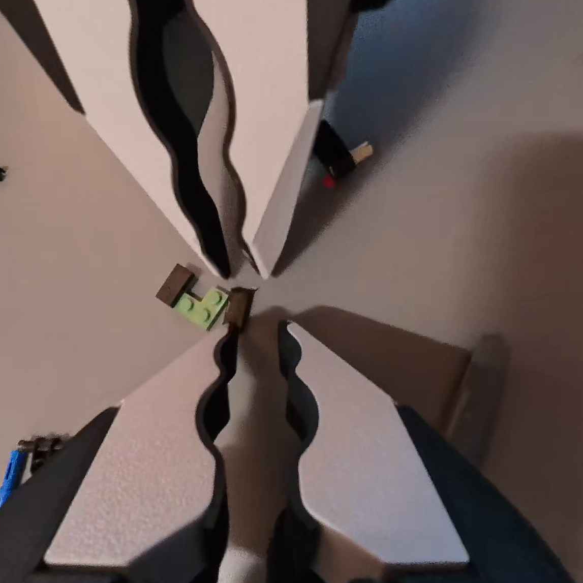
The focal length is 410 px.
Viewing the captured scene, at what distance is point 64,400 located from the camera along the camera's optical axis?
15.4cm

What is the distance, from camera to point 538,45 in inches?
7.01

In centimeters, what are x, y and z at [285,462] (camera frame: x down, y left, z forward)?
(6.3, 0.3, 13.8)

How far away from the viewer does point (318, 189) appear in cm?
17.1

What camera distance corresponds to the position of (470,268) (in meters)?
0.15

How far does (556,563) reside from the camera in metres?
0.06

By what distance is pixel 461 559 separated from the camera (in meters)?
0.06

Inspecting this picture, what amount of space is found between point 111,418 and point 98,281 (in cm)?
10.0

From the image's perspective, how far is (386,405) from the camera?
9.3 centimetres

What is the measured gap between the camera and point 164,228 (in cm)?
17.3

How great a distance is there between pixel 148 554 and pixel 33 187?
18.3 cm

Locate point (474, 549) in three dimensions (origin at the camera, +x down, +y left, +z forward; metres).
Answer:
(0.041, -0.029, 0.060)

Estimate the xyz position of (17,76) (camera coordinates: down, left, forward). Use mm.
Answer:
(-97, 131, 207)

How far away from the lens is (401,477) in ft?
0.24
